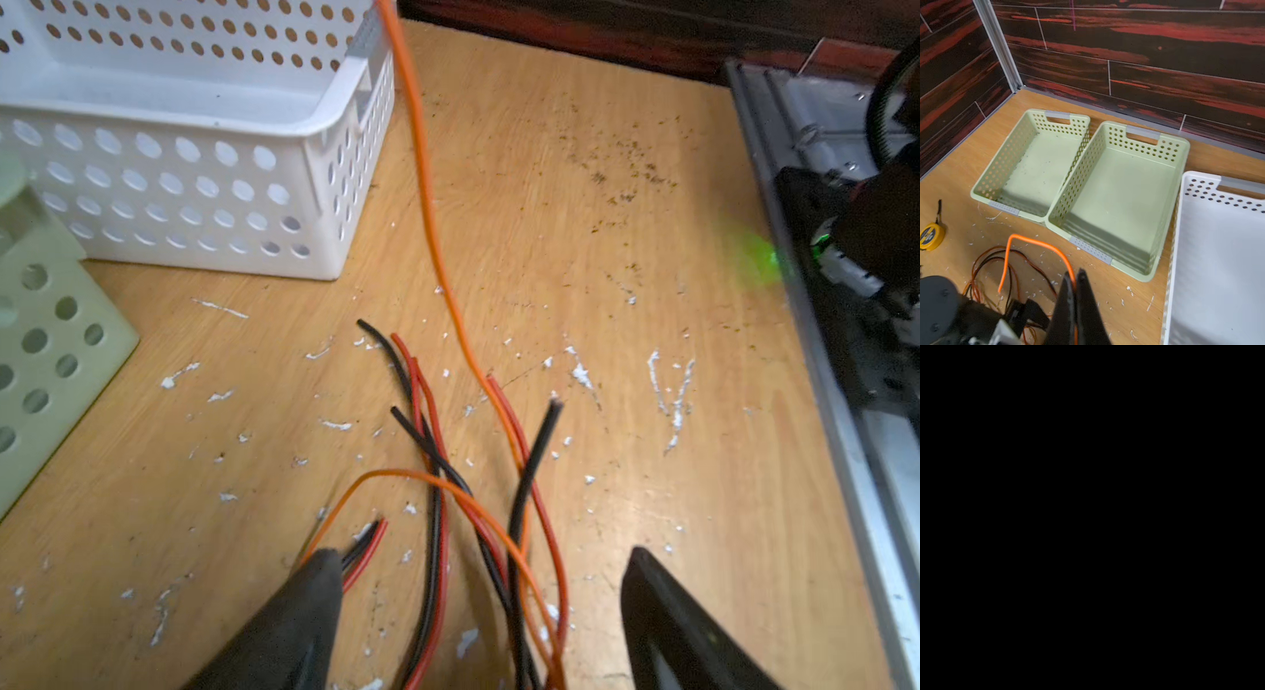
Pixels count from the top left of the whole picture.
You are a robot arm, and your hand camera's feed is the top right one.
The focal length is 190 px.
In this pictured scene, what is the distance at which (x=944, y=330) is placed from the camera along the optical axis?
178mm

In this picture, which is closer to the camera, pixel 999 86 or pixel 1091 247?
pixel 1091 247

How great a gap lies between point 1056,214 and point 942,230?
0.316 meters

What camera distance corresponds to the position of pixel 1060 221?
42.9 cm

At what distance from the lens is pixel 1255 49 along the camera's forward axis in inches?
14.90

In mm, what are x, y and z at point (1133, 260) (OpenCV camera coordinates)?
(78, 162, 395)

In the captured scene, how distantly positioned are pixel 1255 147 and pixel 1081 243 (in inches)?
19.28

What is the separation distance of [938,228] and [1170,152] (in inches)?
23.54

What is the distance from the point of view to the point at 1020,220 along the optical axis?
46.6 centimetres

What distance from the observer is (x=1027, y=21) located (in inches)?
22.71

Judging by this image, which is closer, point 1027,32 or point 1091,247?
point 1091,247

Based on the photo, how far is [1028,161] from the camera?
56.1cm

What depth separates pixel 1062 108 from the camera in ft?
2.253

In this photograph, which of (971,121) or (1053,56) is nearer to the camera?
(1053,56)

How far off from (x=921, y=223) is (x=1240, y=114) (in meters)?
0.842

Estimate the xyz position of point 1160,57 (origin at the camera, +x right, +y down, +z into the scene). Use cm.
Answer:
(15.4, -25.2, 46.6)

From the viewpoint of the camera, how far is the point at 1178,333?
33.1cm
